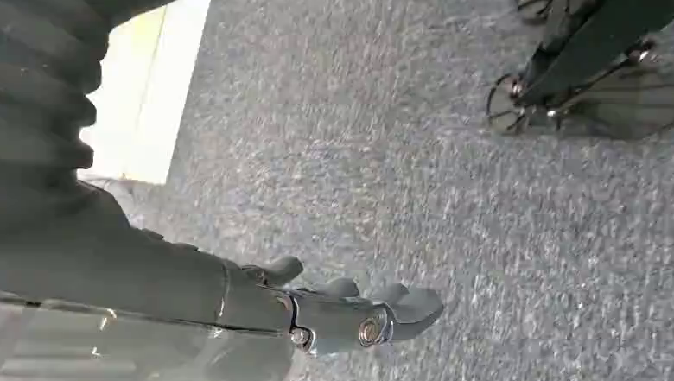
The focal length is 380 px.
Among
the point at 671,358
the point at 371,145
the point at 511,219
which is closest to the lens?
the point at 671,358

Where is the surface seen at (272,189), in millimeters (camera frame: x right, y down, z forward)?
(-135, -2, 790)

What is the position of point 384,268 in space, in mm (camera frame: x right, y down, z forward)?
(77, 124, 595)

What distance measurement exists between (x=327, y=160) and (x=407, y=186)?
0.181m

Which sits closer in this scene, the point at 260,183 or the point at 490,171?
the point at 490,171

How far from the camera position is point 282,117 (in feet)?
2.636

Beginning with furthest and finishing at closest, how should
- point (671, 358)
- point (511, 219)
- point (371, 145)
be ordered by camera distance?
point (371, 145), point (511, 219), point (671, 358)

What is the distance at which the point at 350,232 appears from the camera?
2.129 feet

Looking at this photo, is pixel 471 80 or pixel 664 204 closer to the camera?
pixel 664 204

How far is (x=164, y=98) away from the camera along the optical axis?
1094 millimetres

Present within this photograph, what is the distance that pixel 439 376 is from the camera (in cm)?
51.4

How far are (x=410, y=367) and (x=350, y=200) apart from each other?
0.926 ft

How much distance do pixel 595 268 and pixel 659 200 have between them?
0.322 ft

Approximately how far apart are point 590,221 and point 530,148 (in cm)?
11.6

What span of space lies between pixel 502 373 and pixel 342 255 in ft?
0.977

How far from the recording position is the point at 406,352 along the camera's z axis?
1.801 feet

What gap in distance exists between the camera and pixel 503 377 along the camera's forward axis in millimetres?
464

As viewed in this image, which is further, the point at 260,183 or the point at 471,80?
the point at 260,183

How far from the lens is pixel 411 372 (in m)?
0.539

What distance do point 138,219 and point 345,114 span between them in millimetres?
792

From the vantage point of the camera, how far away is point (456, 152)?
0.552 metres

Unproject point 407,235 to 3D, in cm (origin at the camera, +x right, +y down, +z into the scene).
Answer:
(11.0, 7.0, 58.1)

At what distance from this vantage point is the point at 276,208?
0.773 metres
